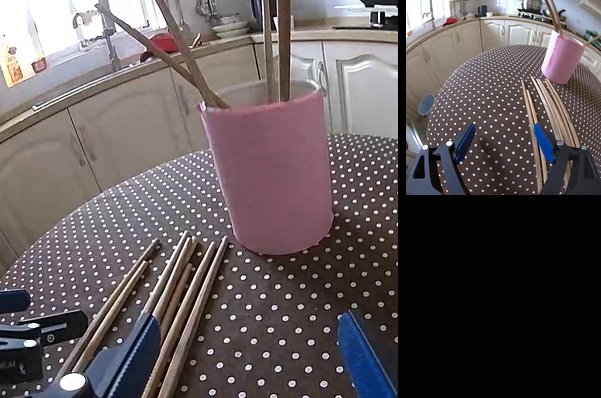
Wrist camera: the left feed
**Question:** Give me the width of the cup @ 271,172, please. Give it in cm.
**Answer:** 8.0 cm

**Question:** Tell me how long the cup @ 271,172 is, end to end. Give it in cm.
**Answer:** 13.1 cm

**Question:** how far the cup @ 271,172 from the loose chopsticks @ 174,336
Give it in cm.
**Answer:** 12.2 cm

